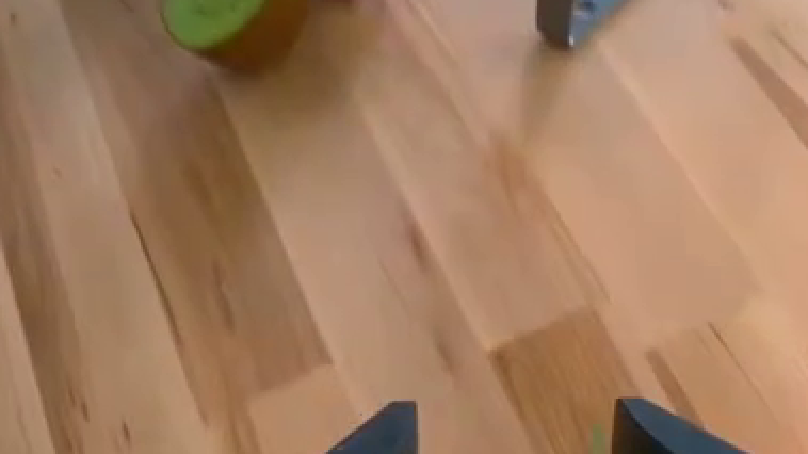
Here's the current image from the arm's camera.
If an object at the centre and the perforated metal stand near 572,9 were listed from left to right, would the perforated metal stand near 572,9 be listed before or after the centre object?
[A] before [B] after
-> B
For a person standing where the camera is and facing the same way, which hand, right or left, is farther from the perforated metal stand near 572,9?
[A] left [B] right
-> A
